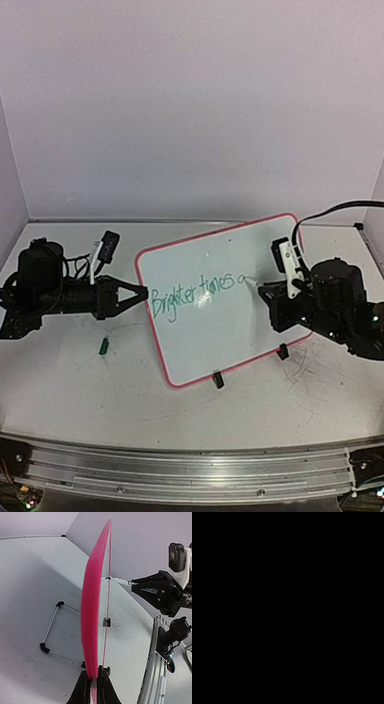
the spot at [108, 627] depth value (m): 0.448
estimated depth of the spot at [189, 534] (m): 0.497
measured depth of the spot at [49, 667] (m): 0.254
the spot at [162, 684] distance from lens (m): 0.384
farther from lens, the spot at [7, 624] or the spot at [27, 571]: spot at [27, 571]
